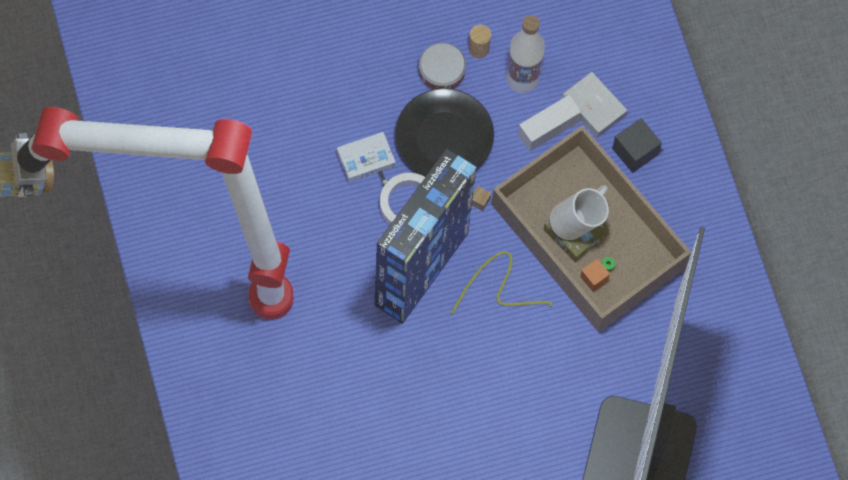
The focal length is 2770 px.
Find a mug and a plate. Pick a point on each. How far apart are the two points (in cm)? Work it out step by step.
Mug: at (580, 213), depth ≈ 485.0 cm
Plate: at (444, 128), depth ≈ 494.1 cm
Difference in the image plane ≈ 28.2 cm
Depth difference = 494.1 − 485.0 = 9.1 cm
Straight-line distance = √(difference in the image plane² + depth difference²) = √(28.2² + 9.1²) = 29.6 cm
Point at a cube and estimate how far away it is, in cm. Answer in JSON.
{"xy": [480, 198], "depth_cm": 487.0}
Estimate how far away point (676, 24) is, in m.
5.03
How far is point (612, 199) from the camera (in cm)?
490.3
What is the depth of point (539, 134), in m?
4.89
